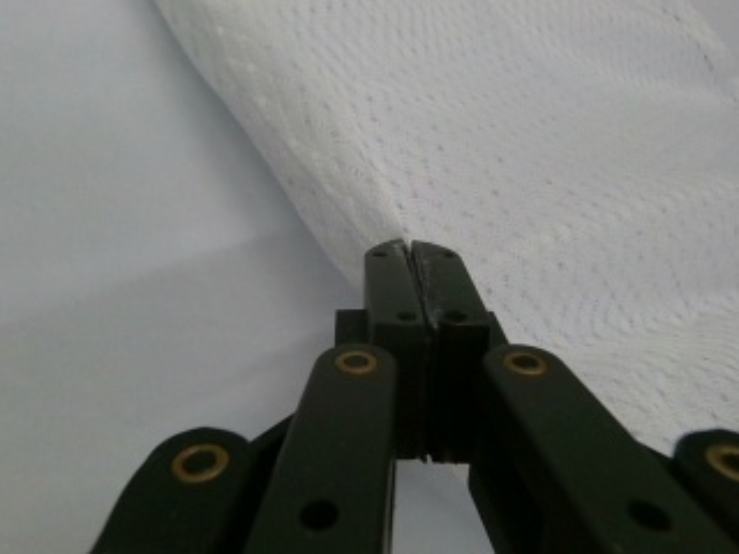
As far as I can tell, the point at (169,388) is 11.7 centimeters from the camera.
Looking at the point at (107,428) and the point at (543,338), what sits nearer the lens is the point at (107,428).
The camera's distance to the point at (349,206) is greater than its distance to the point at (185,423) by 2.5 centimeters.
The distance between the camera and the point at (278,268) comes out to 14.0 centimeters.
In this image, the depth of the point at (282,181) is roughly 14.2 centimeters.
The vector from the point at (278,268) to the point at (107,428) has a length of 5.7 centimeters.
